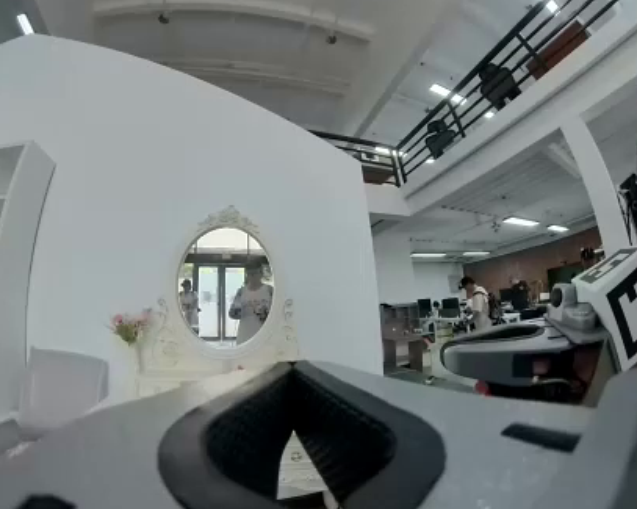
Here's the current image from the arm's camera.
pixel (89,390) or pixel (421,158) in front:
pixel (89,390)
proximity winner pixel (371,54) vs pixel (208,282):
pixel (208,282)
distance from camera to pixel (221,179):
1137 mm
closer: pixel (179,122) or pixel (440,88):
pixel (179,122)
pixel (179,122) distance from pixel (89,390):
1501 mm
